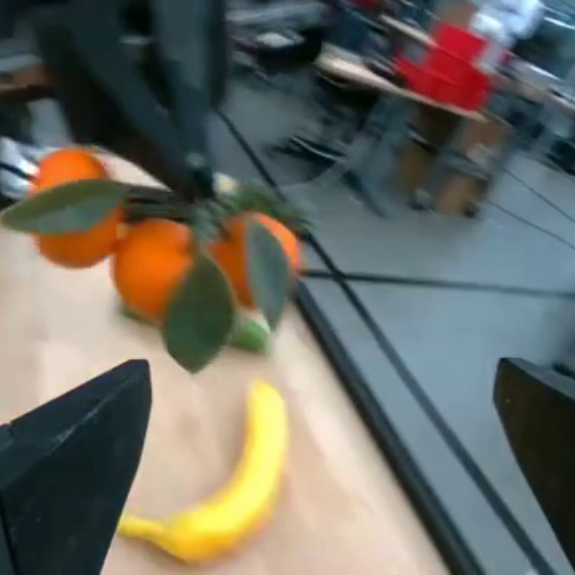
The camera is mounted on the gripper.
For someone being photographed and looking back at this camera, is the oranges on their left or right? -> right
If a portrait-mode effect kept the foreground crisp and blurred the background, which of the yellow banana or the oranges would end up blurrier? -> the yellow banana
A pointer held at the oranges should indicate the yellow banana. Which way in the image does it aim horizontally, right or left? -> right
